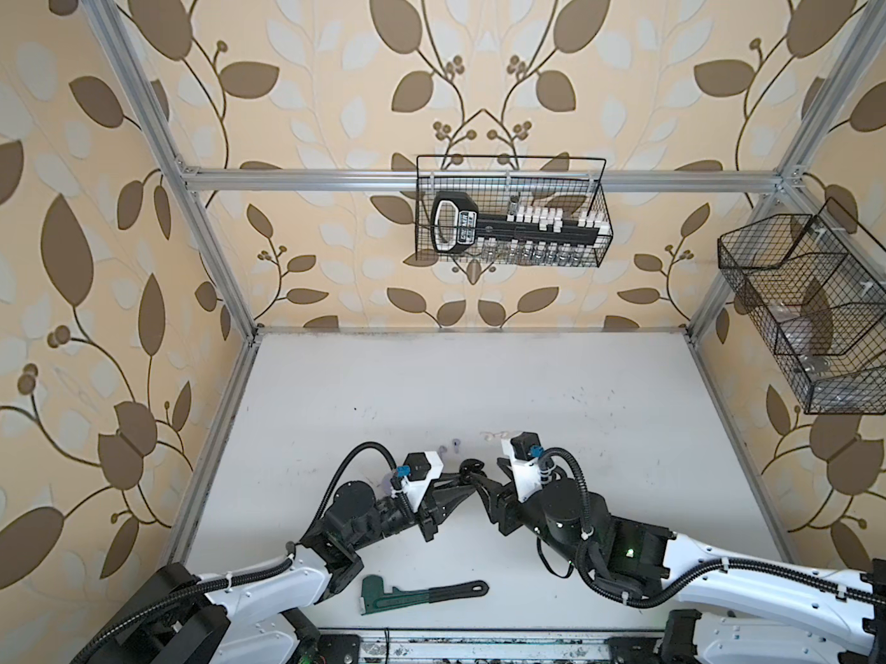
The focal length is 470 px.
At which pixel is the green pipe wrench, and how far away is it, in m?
(372, 599), 0.801 m
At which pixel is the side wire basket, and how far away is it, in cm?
(818, 303), 81.6 cm
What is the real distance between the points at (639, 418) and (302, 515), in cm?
75.4
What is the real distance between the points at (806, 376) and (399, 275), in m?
0.812
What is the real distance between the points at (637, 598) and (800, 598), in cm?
15.3
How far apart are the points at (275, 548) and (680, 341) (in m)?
1.074
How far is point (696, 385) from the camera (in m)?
1.115
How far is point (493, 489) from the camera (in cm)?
65.3
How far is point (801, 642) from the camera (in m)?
0.521
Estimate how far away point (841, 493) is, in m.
0.816
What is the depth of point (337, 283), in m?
1.147
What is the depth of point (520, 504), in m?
0.639
